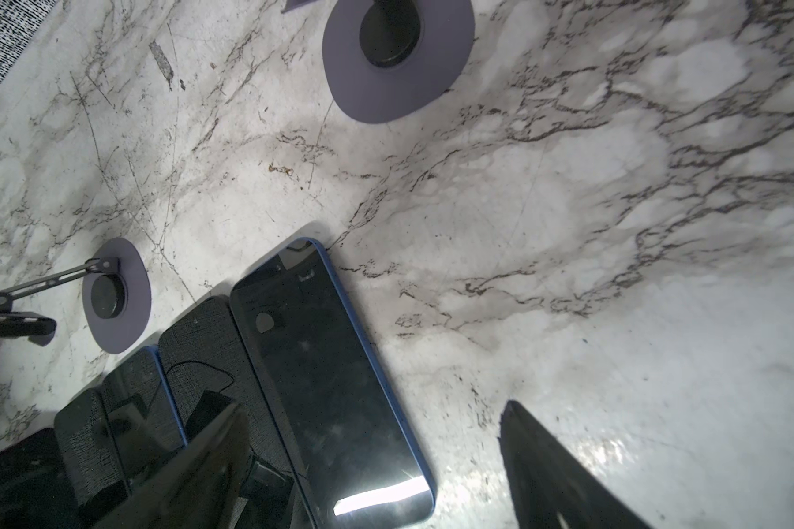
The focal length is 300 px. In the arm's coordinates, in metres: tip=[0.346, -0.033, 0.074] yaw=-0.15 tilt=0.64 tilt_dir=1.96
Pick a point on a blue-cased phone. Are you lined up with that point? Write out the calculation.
Blue-cased phone: pixel (333, 380)
Going straight down, the gripper lands at: (409, 366)
Error right in the picture ≈ -0.038 m
Error up in the picture ≈ -0.008 m
Picture right, in the arm's axes = (cos(yaw), sin(yaw)) = (cos(-0.15), sin(-0.15)) = (0.989, -0.149)
Picture up, in the arm's axes = (-sin(yaw), cos(yaw)) = (0.149, 0.989)
Move = error right × picture right + error up × picture up = -0.038 × (0.989, -0.149) + (-0.008) × (0.149, 0.989) = (-0.039, -0.002) m
New position = tip + move = (0.346, -0.033) + (-0.039, -0.002) = (0.307, -0.035) m
Distance to move = √((-0.039)² + (-0.002)²) = 0.039 m
Lined up (within 0.02 m)? 0.039 ≥ 0.02, so no
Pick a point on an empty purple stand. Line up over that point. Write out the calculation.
Empty purple stand: pixel (395, 95)
Going straight down, the gripper lands at: (409, 366)
Error right in the picture ≈ -0.004 m
Error up in the picture ≈ 0.134 m
Picture right, in the arm's axes = (cos(yaw), sin(yaw)) = (cos(-0.15), sin(-0.15)) = (0.989, -0.149)
Picture up, in the arm's axes = (-sin(yaw), cos(yaw)) = (0.149, 0.989)
Move = error right × picture right + error up × picture up = -0.004 × (0.989, -0.149) + 0.134 × (0.149, 0.989) = (0.016, 0.133) m
New position = tip + move = (0.346, -0.033) + (0.016, 0.133) = (0.362, 0.100) m
Distance to move = √(0.016² + 0.133²) = 0.134 m
Lined up to begin with (within 0.02 m)? 0.134 ≥ 0.02, so no
